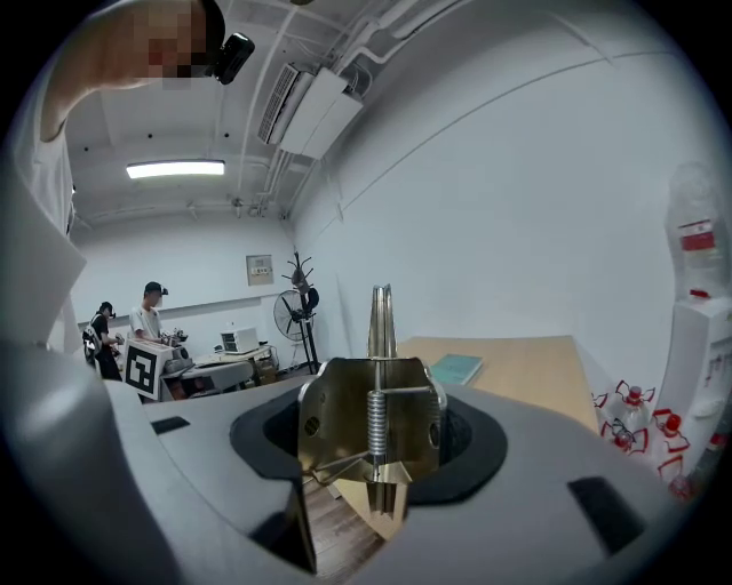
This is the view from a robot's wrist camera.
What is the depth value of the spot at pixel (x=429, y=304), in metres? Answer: 1.20 metres.
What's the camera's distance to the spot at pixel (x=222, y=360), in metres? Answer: 1.38 metres.
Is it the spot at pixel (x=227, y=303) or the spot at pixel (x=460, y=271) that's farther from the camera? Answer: The spot at pixel (x=227, y=303).
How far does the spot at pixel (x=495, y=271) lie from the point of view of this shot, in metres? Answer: 0.83 metres.
